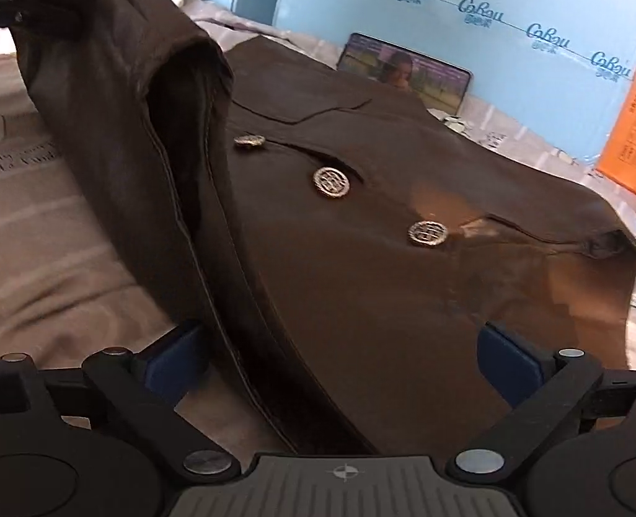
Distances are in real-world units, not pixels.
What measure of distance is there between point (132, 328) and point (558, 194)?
328mm

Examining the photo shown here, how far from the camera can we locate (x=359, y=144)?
0.311 meters

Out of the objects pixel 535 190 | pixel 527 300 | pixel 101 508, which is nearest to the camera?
pixel 101 508

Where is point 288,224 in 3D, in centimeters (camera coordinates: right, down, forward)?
(-1.4, -1.6, 22.3)

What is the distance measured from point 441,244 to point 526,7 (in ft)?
1.255

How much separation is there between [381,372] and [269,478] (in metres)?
0.115

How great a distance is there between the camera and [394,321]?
186mm

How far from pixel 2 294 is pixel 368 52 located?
19.25 inches

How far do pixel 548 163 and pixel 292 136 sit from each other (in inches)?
9.85

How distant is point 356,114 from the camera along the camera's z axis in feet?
1.224

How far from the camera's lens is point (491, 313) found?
20.8cm

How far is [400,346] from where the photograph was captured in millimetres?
176

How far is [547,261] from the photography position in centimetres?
26.5

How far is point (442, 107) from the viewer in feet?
1.639

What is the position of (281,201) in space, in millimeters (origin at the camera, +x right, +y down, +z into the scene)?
(-19, -30, 240)

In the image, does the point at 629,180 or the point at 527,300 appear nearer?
the point at 527,300

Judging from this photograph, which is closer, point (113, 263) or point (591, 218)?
point (113, 263)

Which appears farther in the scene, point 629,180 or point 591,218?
point 629,180

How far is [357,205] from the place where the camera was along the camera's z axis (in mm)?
257

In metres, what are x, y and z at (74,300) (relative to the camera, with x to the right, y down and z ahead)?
(-0.092, 0.017, 0.157)

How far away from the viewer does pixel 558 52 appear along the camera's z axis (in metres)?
0.449

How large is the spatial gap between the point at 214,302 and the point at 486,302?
0.448 feet

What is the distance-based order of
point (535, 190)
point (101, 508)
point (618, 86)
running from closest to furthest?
1. point (101, 508)
2. point (535, 190)
3. point (618, 86)
